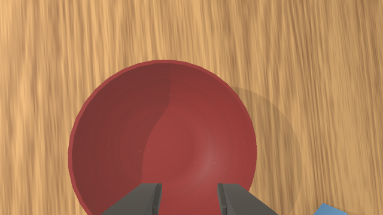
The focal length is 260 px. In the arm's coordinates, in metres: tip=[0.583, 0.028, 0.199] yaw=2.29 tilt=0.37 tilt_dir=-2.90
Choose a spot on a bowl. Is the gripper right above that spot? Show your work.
Bowl: pixel (162, 138)
Going straight down, the gripper lands at: (162, 150)
Gap right in the picture ≈ 0.000 m
Gap up in the picture ≈ 0.012 m
Picture right, in the arm's axes = (cos(yaw), sin(yaw)) = (cos(2.29), sin(2.29)) = (-0.659, 0.752)
Picture up, in the arm's axes = (-sin(yaw), cos(yaw)) = (-0.752, -0.659)
Move = gap right * picture right + gap up * picture up = 0.000 * (-0.659, 0.752) + 0.012 * (-0.752, -0.659) = (-0.009, -0.008) m
New position = tip + move = (0.583, 0.028) + (-0.009, -0.008) = (0.574, 0.020) m
Distance to move = sqrt((-0.009)^2 + (-0.008)^2) = 0.012 m
Lined up (within 0.02 m)? 0.012 < 0.02, so yes
